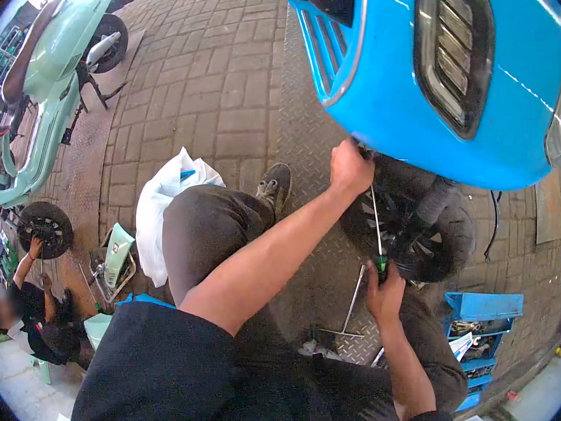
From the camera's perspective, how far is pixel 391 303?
364 mm

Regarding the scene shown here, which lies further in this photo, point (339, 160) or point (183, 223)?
point (339, 160)

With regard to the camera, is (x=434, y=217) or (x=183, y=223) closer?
(x=183, y=223)

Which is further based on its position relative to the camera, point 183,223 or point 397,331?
point 397,331

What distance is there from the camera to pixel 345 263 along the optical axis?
2.481 ft

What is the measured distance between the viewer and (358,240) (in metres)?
0.74

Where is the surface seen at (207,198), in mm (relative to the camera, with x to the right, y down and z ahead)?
(-98, -16, 285)

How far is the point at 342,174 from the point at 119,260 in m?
0.96

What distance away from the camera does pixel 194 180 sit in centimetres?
80.9

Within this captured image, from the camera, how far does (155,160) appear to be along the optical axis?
0.87m

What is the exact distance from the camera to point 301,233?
0.28 m

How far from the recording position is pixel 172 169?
74.4 cm

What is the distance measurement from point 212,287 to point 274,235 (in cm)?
10.0

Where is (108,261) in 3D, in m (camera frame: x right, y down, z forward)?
(-0.795, 0.239, 0.778)

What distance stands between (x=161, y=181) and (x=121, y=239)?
14.42 inches

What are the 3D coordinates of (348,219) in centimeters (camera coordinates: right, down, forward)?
(23.5, 3.0, 74.6)

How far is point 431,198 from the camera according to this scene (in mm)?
303

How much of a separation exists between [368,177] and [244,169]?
1.871 ft

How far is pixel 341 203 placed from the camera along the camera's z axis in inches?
12.91

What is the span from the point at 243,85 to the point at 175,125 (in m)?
0.35

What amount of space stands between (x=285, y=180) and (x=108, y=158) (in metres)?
0.94
